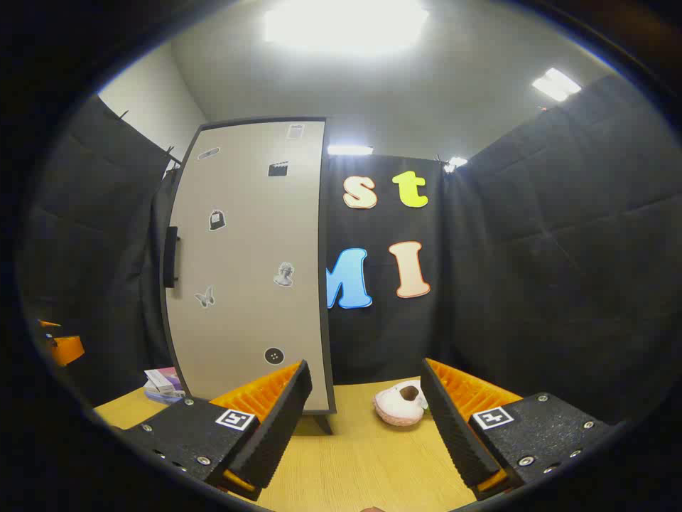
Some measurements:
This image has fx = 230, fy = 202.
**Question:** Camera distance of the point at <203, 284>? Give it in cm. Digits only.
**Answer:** 40.9

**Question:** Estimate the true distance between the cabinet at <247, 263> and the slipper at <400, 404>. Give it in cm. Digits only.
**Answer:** 50.7

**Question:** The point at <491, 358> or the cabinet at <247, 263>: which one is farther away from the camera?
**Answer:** point at <491, 358>

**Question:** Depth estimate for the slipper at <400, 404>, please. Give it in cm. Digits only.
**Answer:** 43.1

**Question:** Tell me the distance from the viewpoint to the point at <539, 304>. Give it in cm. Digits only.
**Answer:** 46.6

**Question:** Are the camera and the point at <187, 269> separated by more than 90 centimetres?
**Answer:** no

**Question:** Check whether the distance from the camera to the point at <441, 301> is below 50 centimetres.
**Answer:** no

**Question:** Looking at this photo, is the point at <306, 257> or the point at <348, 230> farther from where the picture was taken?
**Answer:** point at <348, 230>

